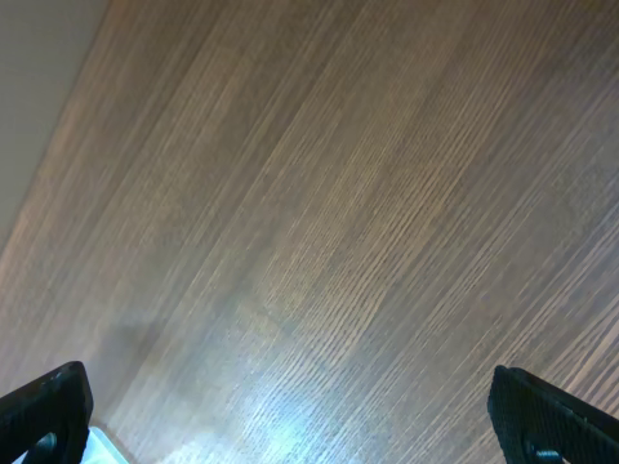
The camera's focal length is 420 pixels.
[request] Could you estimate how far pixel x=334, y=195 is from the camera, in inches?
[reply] About 13 in
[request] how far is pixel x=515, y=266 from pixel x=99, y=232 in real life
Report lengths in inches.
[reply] About 15 in
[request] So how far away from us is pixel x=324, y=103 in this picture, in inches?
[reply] About 13 in
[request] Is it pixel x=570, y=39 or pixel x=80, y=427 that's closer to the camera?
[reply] Pixel x=80, y=427
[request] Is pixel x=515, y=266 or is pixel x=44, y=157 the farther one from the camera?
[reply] Pixel x=44, y=157
